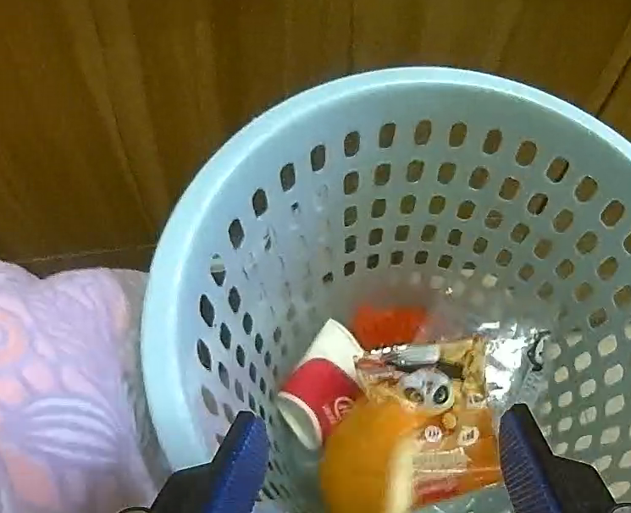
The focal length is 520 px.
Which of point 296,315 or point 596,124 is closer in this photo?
point 596,124

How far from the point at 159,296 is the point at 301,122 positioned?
10.8 cm

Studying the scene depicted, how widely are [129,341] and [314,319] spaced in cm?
21.4

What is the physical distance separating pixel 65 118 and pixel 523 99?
28.9 centimetres

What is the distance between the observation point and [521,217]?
31.4cm

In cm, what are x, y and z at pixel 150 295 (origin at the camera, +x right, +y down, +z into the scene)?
(-6.5, 1.4, 19.6)

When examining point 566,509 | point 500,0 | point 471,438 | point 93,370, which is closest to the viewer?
point 566,509

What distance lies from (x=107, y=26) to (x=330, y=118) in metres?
0.14

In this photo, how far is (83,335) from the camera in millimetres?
162

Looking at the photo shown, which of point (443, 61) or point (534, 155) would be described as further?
point (443, 61)

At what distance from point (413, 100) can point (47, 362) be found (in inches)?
8.44

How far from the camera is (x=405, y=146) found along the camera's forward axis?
0.29 m

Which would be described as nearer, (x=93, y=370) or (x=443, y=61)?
(x=93, y=370)

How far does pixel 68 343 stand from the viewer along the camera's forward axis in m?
0.15

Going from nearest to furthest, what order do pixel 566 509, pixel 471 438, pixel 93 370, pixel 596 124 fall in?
1. pixel 566 509
2. pixel 93 370
3. pixel 596 124
4. pixel 471 438

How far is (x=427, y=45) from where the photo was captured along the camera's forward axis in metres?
0.30

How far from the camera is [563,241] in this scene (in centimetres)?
30.0

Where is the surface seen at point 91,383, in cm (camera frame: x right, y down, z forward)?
(-7.0, 3.8, 14.7)

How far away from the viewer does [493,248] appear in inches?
13.65

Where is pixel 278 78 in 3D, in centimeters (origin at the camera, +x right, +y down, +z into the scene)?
(-2.6, -11.3, 31.7)

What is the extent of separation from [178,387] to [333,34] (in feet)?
0.71

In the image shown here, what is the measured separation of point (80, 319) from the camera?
0.17 m

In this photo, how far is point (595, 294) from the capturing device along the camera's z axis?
0.950ft
